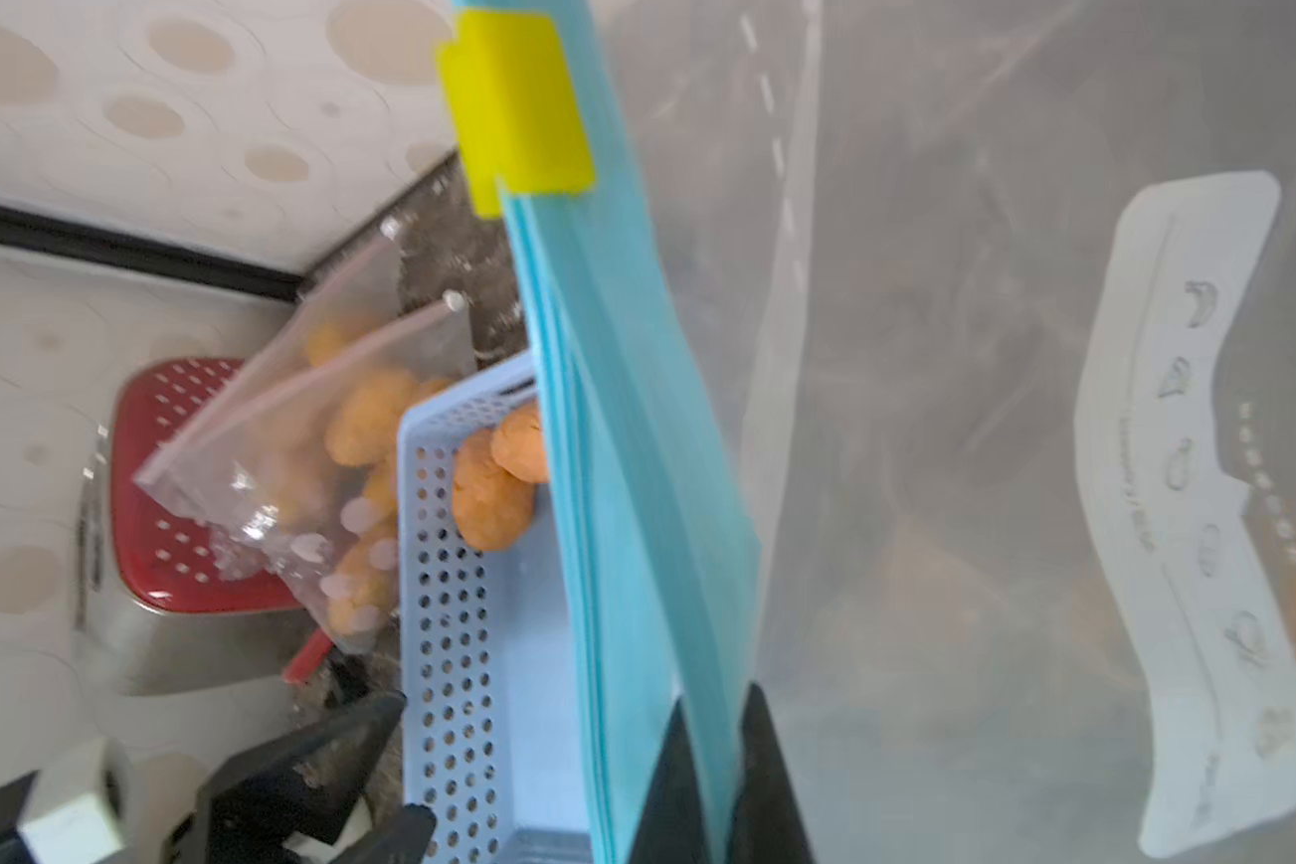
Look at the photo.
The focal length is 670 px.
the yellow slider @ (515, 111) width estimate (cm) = 1.3
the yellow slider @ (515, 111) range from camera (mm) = 69
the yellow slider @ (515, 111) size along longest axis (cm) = 1.9
